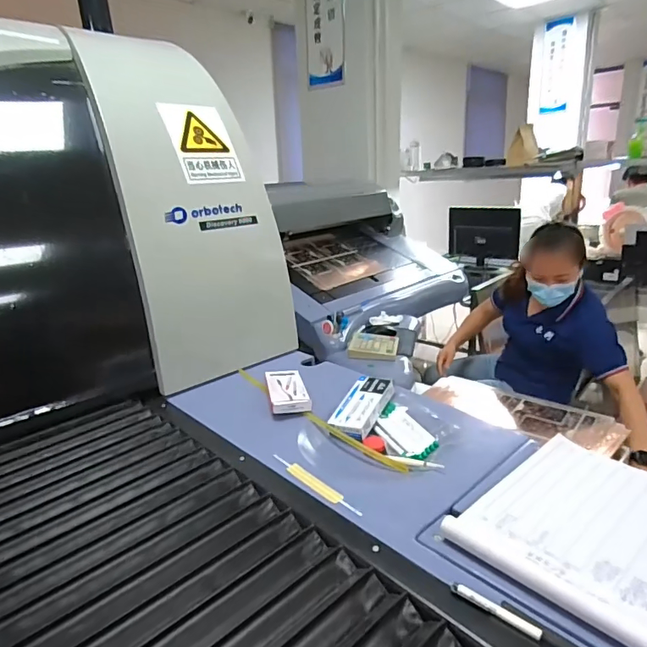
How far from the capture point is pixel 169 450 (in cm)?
79.8

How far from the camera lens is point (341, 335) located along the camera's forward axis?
170.2 cm

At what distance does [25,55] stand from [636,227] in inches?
95.01

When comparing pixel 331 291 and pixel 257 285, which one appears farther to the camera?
pixel 331 291

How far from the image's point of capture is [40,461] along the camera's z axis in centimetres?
82.5

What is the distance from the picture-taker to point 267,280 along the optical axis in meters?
1.13

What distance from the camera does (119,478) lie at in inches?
29.28

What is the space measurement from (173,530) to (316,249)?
67.88 inches

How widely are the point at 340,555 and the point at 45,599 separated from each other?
0.33 metres

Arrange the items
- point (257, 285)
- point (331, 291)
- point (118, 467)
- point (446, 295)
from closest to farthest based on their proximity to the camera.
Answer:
point (118, 467) < point (257, 285) < point (331, 291) < point (446, 295)

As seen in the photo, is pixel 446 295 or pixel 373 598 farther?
pixel 446 295

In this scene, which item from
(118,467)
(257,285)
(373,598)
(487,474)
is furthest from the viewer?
(257,285)

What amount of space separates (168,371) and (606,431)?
1.09 metres

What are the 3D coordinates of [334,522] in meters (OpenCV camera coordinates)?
(0.014, 0.251, 0.606)

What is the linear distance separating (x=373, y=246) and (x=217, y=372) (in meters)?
1.47

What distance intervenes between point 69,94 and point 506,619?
3.890ft

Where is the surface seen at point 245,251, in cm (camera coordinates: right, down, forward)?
(-17.8, -16.3, 109.4)

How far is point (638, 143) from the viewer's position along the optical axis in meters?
2.19

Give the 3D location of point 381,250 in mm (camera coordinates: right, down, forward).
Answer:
(289, -365, 2399)

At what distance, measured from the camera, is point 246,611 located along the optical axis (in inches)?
20.52

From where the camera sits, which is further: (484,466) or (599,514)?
(484,466)

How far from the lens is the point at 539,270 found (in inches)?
57.95

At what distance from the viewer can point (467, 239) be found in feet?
9.17
